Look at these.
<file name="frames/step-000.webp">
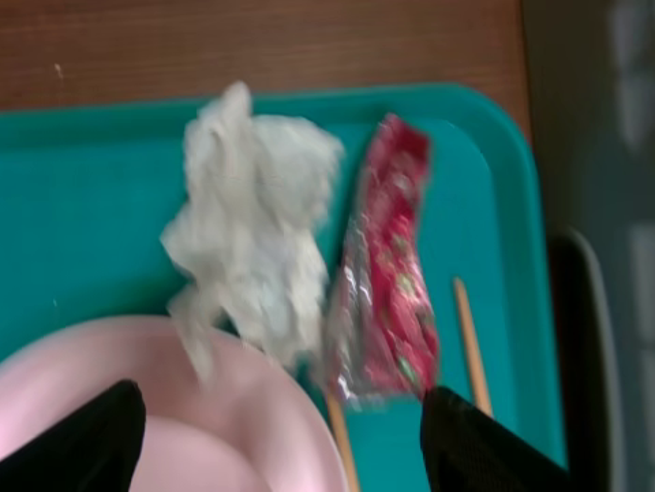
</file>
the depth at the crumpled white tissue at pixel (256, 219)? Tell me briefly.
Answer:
Roughly 19.0 centimetres.
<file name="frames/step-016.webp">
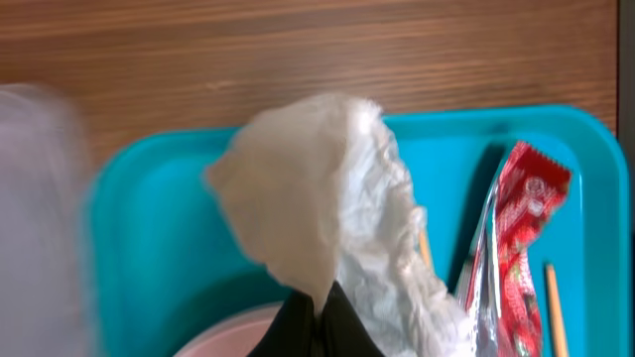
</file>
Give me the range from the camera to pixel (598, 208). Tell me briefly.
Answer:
Approximately 19.6 centimetres.
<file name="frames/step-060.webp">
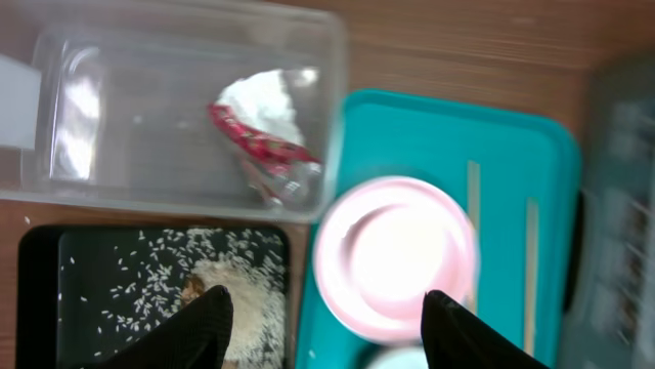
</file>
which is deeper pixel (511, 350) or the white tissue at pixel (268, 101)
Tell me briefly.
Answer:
Looks like the white tissue at pixel (268, 101).
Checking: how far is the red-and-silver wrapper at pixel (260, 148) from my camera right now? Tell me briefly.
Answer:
31.2 centimetres.
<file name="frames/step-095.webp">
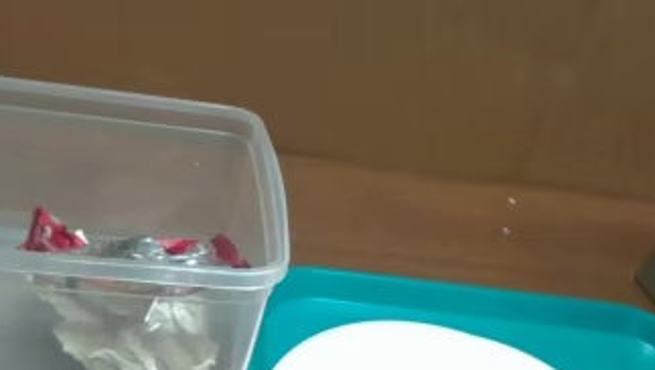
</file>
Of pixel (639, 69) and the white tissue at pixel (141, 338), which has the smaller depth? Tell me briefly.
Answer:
The nearer one is the white tissue at pixel (141, 338).
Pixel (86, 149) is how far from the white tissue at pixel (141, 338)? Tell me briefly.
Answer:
About 16.9 centimetres.
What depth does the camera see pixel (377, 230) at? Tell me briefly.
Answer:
53.1 centimetres.
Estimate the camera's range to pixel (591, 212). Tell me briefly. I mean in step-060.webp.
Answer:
Estimated at 38.6 centimetres.
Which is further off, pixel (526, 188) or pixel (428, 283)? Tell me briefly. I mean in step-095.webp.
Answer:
Pixel (526, 188), by depth.
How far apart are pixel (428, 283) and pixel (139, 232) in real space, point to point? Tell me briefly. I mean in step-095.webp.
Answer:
roughly 19.4 centimetres
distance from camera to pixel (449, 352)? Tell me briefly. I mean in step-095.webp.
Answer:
It's 35.8 centimetres away.
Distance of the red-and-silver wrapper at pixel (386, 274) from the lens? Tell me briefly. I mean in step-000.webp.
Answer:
Maybe 21.1 centimetres.
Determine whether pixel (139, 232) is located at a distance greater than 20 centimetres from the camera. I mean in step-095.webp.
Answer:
yes
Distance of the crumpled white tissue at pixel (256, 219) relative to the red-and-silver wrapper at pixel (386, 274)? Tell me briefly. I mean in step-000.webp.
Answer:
Roughly 6.6 centimetres in a straight line.
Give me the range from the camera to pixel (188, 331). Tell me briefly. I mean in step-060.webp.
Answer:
Somewhere near 6.7 centimetres.
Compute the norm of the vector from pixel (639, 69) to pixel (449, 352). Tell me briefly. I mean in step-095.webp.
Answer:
Looks like 40.4 centimetres.
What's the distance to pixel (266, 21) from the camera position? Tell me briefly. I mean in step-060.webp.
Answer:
Close to 29.4 centimetres.
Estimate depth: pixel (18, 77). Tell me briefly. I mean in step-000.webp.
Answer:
About 20.3 centimetres from the camera.
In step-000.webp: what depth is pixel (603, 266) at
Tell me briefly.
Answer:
The camera is 22.1 centimetres from pixel (603, 266).
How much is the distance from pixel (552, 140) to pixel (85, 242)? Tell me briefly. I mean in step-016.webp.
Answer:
Around 27.7 centimetres, point to point.
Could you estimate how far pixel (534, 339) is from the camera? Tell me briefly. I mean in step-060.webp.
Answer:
Close to 40.3 centimetres.
